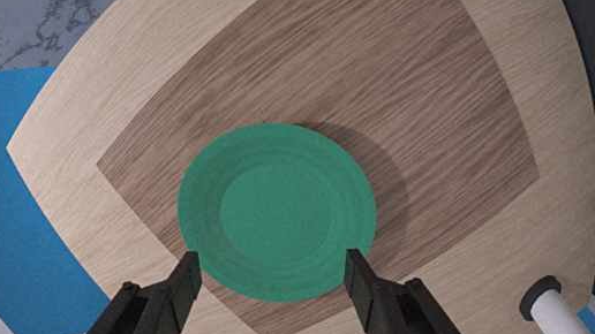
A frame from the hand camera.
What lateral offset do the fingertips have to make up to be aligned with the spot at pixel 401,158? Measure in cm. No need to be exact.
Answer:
14 centimeters right
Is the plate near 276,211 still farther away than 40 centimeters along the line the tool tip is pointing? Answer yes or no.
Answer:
no
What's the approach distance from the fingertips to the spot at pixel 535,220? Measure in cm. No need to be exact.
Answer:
15 centimeters
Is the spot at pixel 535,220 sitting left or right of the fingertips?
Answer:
right
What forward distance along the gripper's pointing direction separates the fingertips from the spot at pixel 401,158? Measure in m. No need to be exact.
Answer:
0.17 meters
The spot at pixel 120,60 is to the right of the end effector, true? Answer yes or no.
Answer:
no
